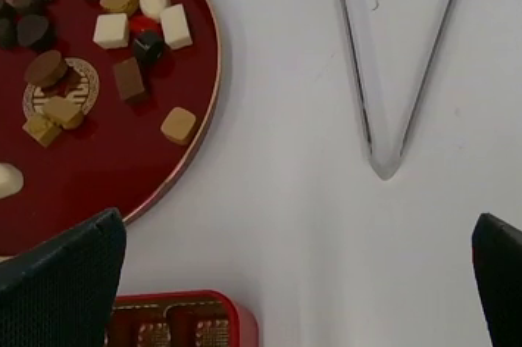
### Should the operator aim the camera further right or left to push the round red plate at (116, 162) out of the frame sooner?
Right.

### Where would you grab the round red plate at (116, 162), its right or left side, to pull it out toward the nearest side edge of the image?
Left.

